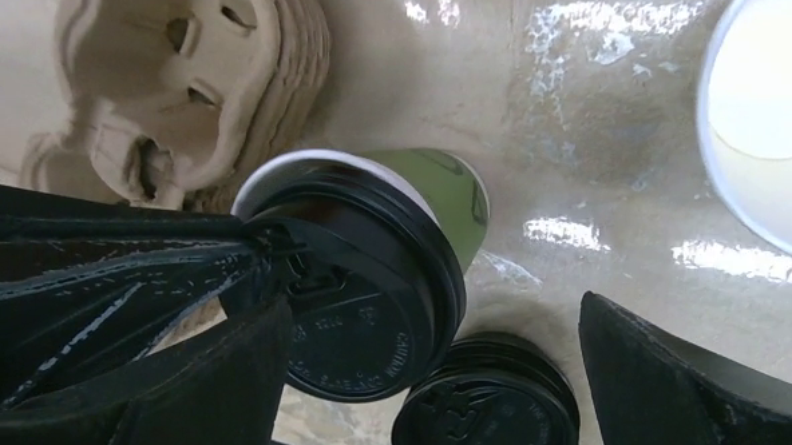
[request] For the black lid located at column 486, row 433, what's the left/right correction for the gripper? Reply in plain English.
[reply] About 2.6 cm to the right, I think.
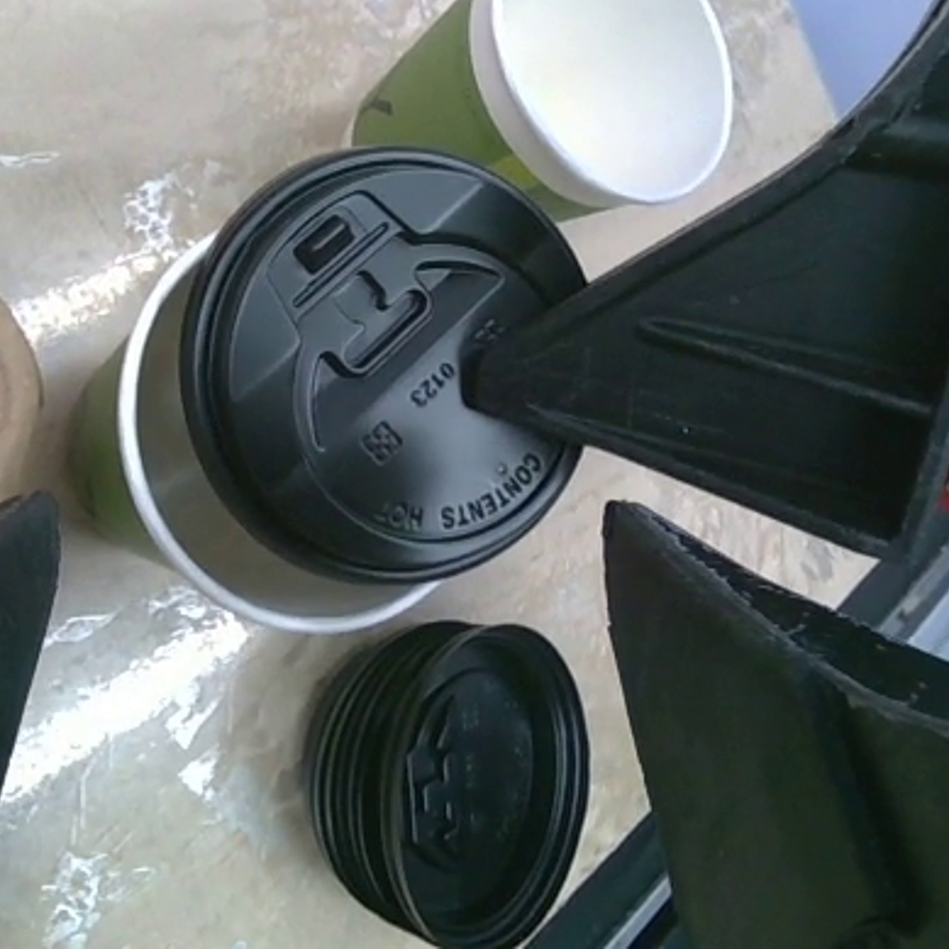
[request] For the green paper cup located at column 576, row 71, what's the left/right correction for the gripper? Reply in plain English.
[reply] About 6.2 cm to the right, I think.
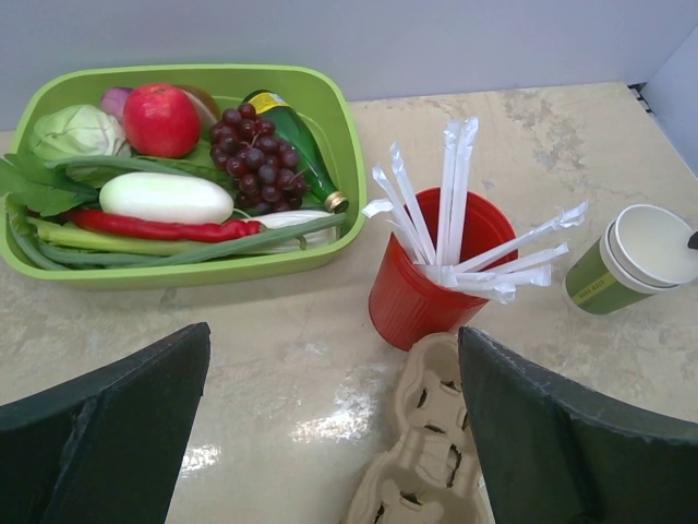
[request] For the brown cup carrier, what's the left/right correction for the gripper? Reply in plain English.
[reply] About 6.3 cm to the right, I think.
